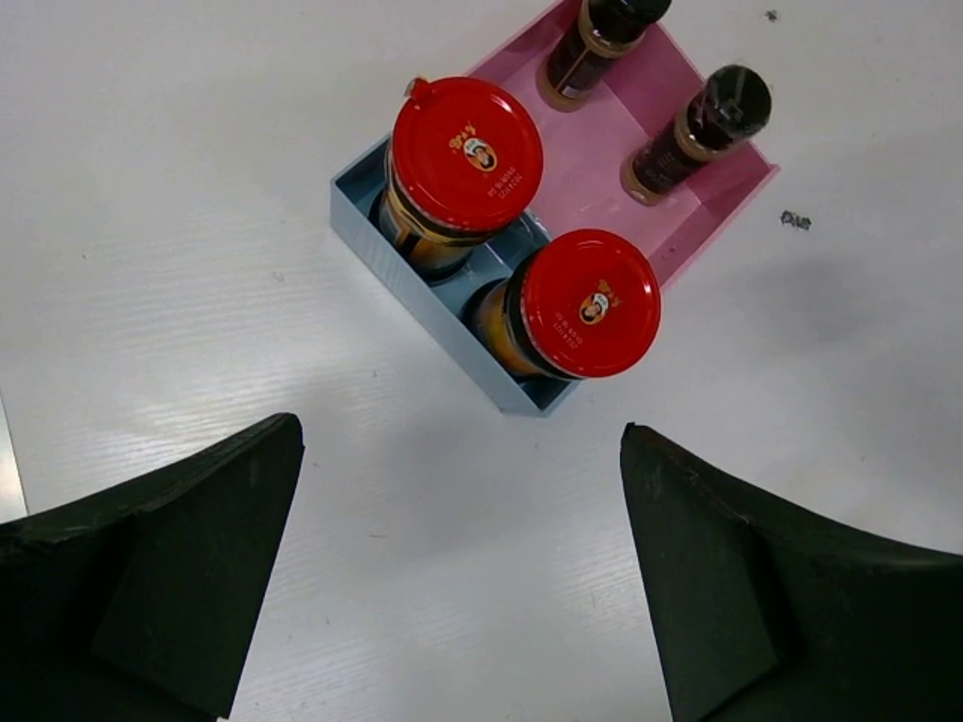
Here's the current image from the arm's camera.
Ignore everything else; how wide is the black-capped bottle at 730,109?
a) 1.9 centimeters
b) 6.9 centimeters
c) 3.6 centimeters

c

The slim dark bottle at 610,29 or the red-lidded jar at 462,158: which one is nearer the camera?
a) the slim dark bottle
b) the red-lidded jar

b

how long is the black-capped bottle at 730,109
a) 15.9 centimeters
b) 10.7 centimeters
c) 7.2 centimeters

b

